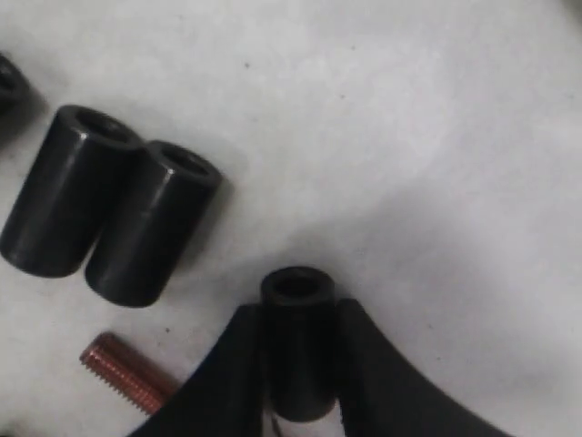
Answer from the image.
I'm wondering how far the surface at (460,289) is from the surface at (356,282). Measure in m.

0.030 m

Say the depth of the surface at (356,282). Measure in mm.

127 mm

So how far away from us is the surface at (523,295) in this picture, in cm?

13.0 cm

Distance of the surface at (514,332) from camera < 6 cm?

No

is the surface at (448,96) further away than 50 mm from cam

Yes

